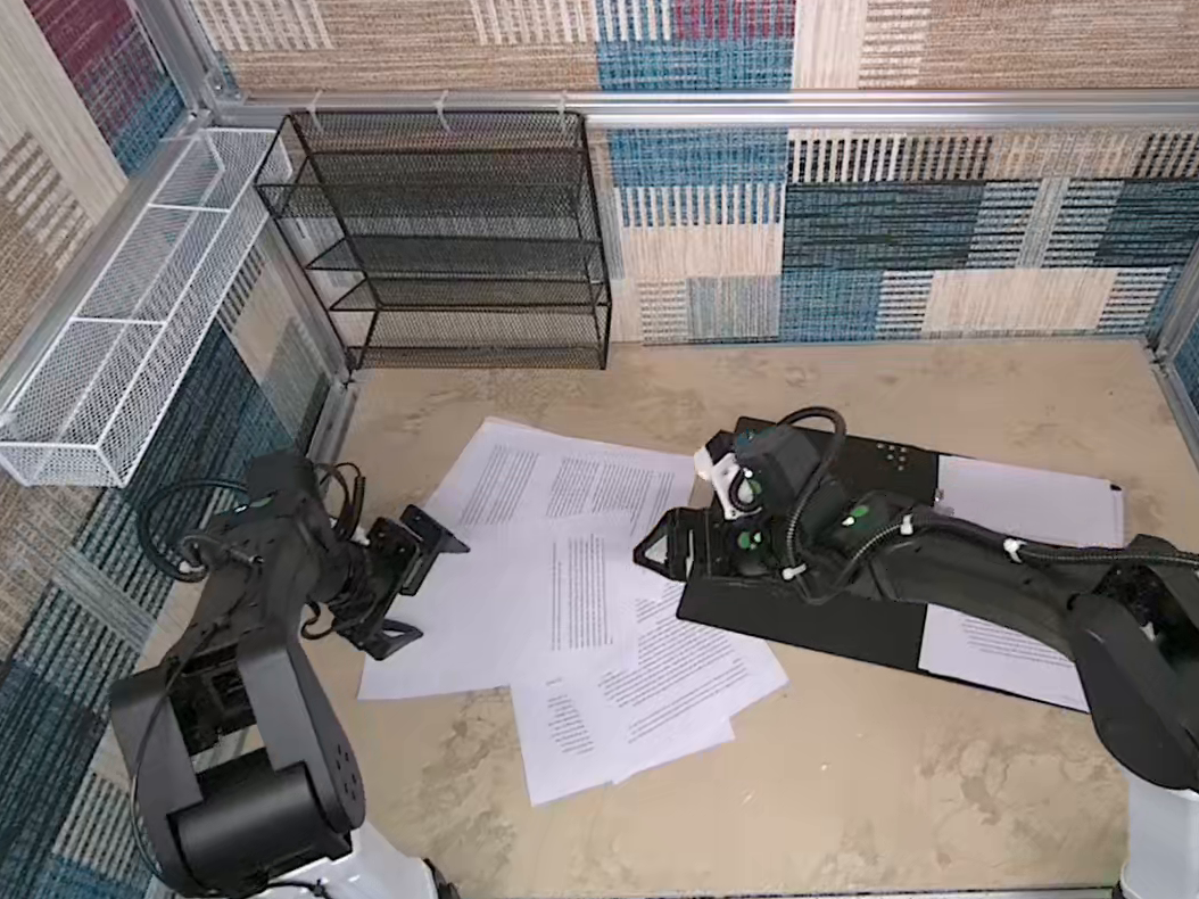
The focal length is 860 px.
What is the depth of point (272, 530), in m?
0.621
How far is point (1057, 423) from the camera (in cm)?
114.2
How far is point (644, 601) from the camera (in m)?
0.980
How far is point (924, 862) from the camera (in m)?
0.810
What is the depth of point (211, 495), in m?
0.962
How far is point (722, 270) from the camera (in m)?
1.177
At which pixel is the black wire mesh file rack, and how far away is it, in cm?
(431, 237), 112.3 cm
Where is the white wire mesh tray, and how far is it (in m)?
(221, 192), 0.915 m
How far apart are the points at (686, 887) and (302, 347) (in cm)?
85.4
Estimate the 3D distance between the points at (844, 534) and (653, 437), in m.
0.494
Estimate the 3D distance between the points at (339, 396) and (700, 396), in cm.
53.5
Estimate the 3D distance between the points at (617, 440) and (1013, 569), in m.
0.648
